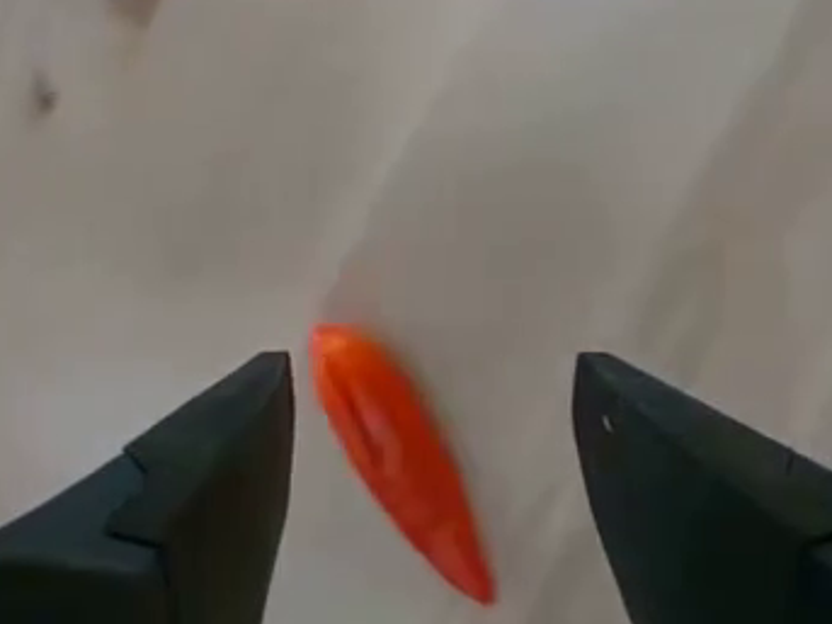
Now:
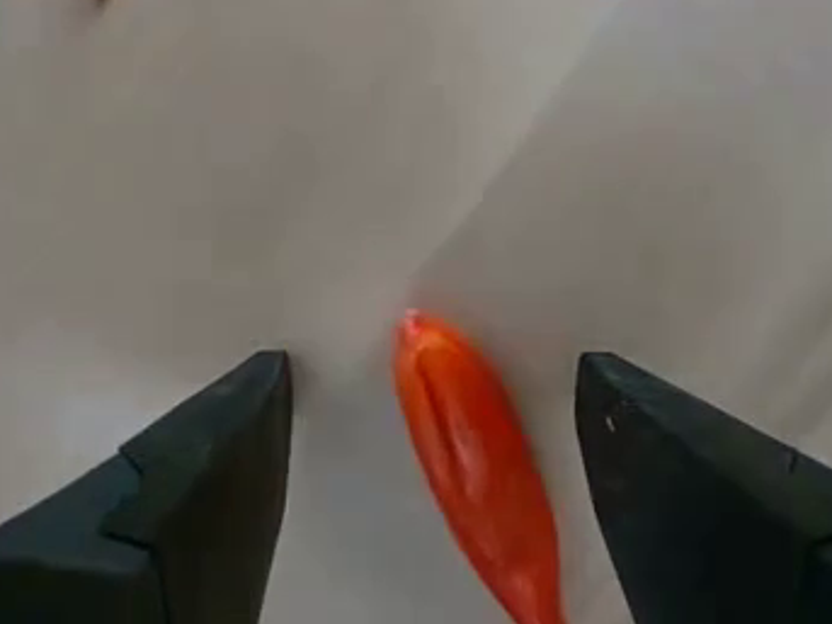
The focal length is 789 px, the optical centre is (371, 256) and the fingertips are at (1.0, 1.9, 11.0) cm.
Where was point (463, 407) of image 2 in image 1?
[370, 397]
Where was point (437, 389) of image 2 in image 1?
[347, 385]
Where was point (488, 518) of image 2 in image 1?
[408, 489]
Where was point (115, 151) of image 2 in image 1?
[70, 218]
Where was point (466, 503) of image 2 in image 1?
[387, 478]
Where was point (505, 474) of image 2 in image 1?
[418, 452]
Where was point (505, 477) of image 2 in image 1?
[418, 454]
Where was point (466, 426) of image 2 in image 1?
[376, 413]
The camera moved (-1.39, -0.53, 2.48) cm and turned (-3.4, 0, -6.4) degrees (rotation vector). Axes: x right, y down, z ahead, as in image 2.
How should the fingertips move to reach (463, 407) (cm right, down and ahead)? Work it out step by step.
Same point in image 1: (370, 397)
Lens distortion: small
With the camera's turn undone = (370, 397) rotated by (3.4, 0, 6.4) degrees = (357, 348)
Shift in x = 357 - 463 = -106 px
Pixels from centre = 357 - 371 = -14 px
Depth = (focal length * move right - pixels from centre * move ahead) / shift = (789 * (-1.39) - (-14) * 2.48) / (-106) = (-1096.71 - (-34.72)) / (-106) = -1061.99 / (-106) = 10.0 cm
Right of the camera = (x - centre x) * depth / focal length = (463 - 371) * 10.0 / 789 = 1.2 cm
Down from the camera = (y - centre y) * depth / focal length = (407 - 256) * 10.0 / 789 = 1.9 cm
From the fingertips = (right, down, depth) - fingertips = (1.2, 1.9, 10.0) - (1.0, 1.9, 11.0) = (0.2, 0.0, -1.0) cm
Between the fingers? yes
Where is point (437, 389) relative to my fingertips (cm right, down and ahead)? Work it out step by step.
Same point in image 1: (347, 385)
Lens distortion: small
With the camera's turn undone = (347, 385) rotated by (3.4, 0, 6.4) degrees = (336, 334)
Shift in x = 336 - 437 = -101 px
Pixels from centre = 336 - 371 = -35 px
Depth = (focal length * move right - pixels from centre * move ahead) / shift = (789 * (-1.39) - (-35) * 2.48) / (-101) = (-1096.71 - (-86.8)) / (-101) = -1009.91 / (-101) = 10.0 cm
Right of the camera = (x - centre x) * depth / focal length = (437 - 371) * 10.0 / 789 = 0.8 cm
Down from the camera = (y - centre y) * depth / focal length = (389 - 256) * 10.0 / 789 = 1.7 cm
From the fingertips = (right, down, depth) - fingertips = (0.8, 1.7, 10.0) - (1.0, 1.9, 11.0) = (-0.2, -0.2, -1.0) cm
Between the fingers? yes
